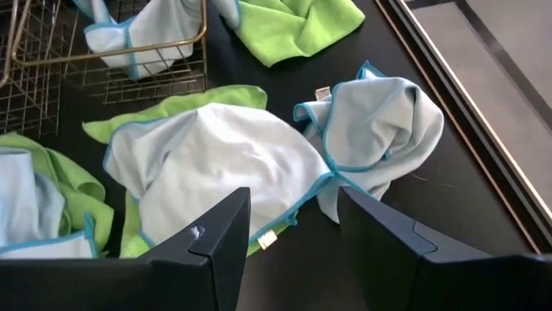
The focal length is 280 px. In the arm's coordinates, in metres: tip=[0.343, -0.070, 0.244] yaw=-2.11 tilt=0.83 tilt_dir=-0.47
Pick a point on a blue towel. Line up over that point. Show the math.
Blue towel: at (379, 130)
Going straight down, the gripper lands at: (298, 266)
Offset right in the picture ≈ 0.098 m
Offset up in the picture ≈ 0.142 m
Picture right, in the arm's axes = (cos(yaw), sin(yaw)) = (cos(-2.11), sin(-2.11)) = (-0.513, -0.858)
Picture up, in the arm's axes = (-sin(yaw), cos(yaw)) = (0.858, -0.513)
Move = offset right · picture right + offset up · picture up = 0.098 · (-0.513, -0.858) + 0.142 · (0.858, -0.513) = (0.072, -0.157) m
New position = tip + move = (0.343, -0.070) + (0.072, -0.157) = (0.415, -0.227) m
Length of the move = √(0.072² + (-0.157)²) = 0.173 m
Lined up to begin with (within 0.02 m)? 0.173 ≥ 0.02, so no
